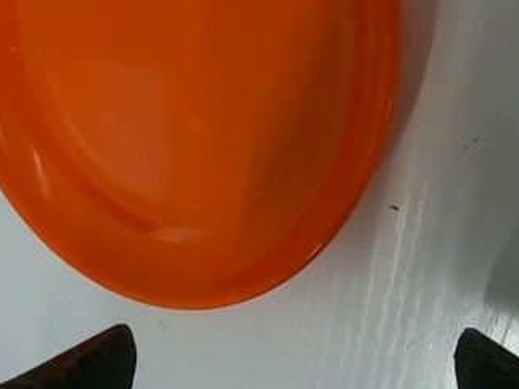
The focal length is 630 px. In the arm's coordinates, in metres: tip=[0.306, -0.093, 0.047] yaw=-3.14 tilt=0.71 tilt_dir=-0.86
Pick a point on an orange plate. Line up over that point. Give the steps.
Orange plate: at (169, 73)
Spot straight below the gripper: (356, 292)
Gap right in the image ≈ -0.053 m
Gap up in the image ≈ 0.058 m
Image right, in the arm's axes = (cos(yaw), sin(yaw)) = (cos(-3.14), sin(-3.14)) = (-1.000, -0.002)
Image up, in the arm's axes = (-sin(yaw), cos(yaw)) = (0.002, -1.000)
Move = gap right · image right + gap up · image up = -0.053 · (-1.000, -0.002) + 0.058 · (0.002, -1.000) = (0.053, -0.058) m
Target = tip + move = (0.306, -0.093) + (0.053, -0.058) = (0.359, -0.151) m
Distance to move = √(0.053² + (-0.058)²) = 0.079 m
Already lined up (within 0.02 m)? 0.079 ≥ 0.02, so no
